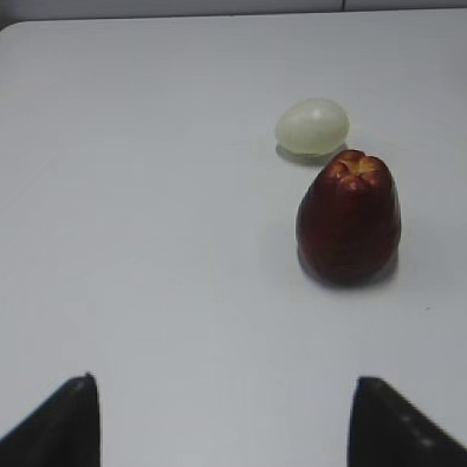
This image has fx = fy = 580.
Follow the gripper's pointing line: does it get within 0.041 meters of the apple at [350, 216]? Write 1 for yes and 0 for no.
0

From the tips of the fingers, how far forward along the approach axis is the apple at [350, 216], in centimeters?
26.3 centimeters ahead.

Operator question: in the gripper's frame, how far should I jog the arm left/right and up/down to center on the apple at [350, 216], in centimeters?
It's 8.6 centimeters right and 2.8 centimeters down in the gripper's frame.

